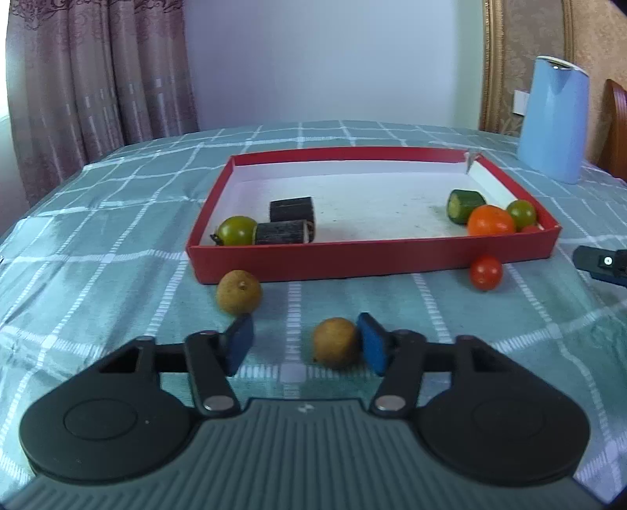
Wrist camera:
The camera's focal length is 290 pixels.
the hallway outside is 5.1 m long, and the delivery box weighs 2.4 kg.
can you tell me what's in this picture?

a black gripper is reaching over a table with a checked cloth, where small round fruits and veggies sit in and around a red-rimmed tray, with a blue pitcher off to the right.

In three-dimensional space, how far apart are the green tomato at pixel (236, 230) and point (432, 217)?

0.183 metres

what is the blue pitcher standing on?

the table with the checked cloth

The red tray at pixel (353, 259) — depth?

0.186 metres

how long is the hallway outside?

the hallway outside is 5.1 m long.

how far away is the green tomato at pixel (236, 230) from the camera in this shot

0.201 metres

